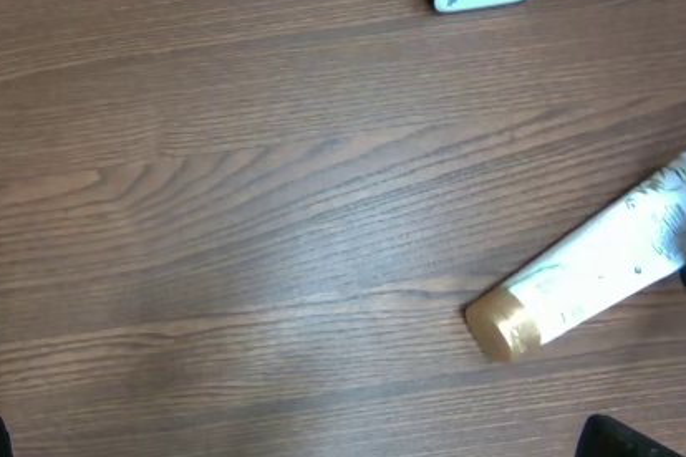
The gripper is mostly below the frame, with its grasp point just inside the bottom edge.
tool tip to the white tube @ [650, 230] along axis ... 0.286 m
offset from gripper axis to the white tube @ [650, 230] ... right by 0.267 m and down by 0.082 m
